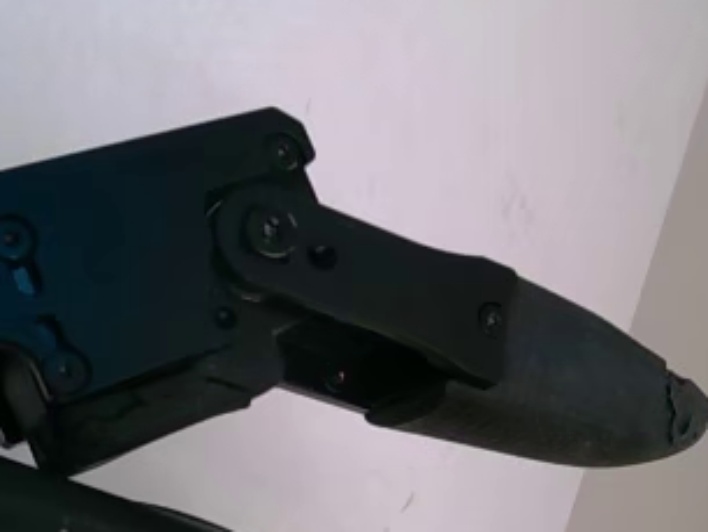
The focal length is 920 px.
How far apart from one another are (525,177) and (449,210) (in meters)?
0.07

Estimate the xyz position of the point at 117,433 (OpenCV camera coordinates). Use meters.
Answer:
(-0.021, 0.015, 0.079)

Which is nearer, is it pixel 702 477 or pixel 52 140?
pixel 52 140

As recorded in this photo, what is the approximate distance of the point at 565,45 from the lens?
48.0cm

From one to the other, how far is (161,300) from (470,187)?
0.34 metres

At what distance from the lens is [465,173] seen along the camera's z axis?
40.6cm

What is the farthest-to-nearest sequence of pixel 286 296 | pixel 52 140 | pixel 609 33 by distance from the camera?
1. pixel 609 33
2. pixel 52 140
3. pixel 286 296

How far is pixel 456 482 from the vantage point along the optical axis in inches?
16.79

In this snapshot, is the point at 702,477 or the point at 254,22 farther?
the point at 702,477

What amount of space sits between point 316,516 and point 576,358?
25.2cm

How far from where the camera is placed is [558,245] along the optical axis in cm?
49.3

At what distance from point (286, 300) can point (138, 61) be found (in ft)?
0.60

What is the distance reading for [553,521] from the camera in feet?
1.73

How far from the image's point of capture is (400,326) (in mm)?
91

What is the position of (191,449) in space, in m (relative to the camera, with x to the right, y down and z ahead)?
(-0.052, 0.058, 0.284)

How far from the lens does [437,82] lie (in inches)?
15.01

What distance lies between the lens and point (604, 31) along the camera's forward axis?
0.52 meters

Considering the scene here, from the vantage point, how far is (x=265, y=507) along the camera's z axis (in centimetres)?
31.5

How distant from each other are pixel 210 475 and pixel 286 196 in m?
0.22

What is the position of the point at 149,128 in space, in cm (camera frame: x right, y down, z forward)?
(-5.6, -3.7, 25.4)

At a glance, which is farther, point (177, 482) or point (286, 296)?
point (177, 482)

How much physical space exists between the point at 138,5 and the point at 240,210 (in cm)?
18.2

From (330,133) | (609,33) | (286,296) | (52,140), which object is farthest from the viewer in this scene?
(609,33)
